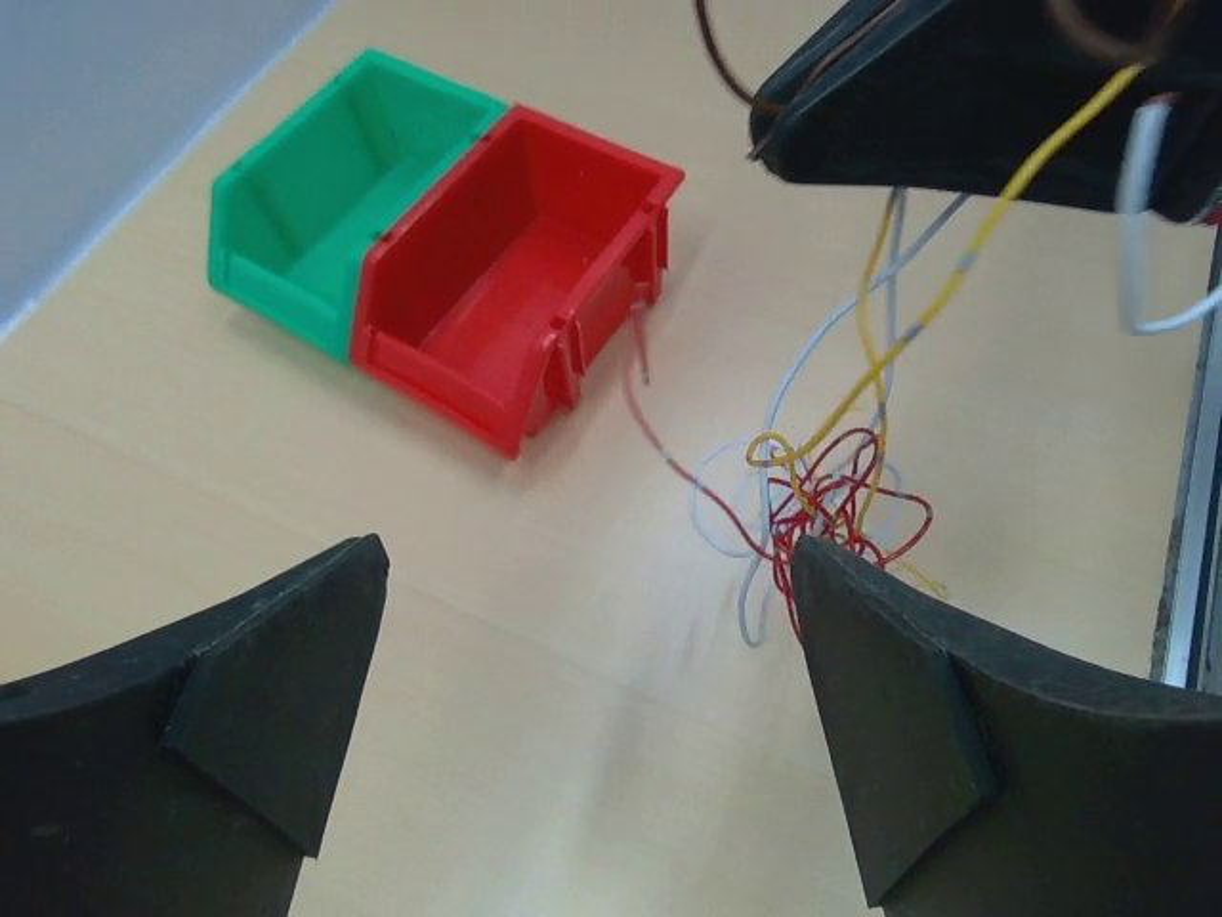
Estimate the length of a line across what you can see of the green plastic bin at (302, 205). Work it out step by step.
Actual size: about 18.2 cm
Opposite edges: (256, 310), (411, 65)
Apparent size = sqrt((411 - 256)^2 + (310 - 65)^2) = 290 px
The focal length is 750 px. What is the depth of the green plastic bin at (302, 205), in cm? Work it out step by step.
Distance from the camera = focal length * actual size / apparent size = 750 * 18.2 / 290 = 47.1 cm
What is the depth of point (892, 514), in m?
0.394
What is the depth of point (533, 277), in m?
0.479
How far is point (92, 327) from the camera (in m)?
0.494
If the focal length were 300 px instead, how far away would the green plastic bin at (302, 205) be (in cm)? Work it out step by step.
Distance from the camera = focal length * actual size / apparent size = 300 * 18.2 / 290 = 18.8 cm
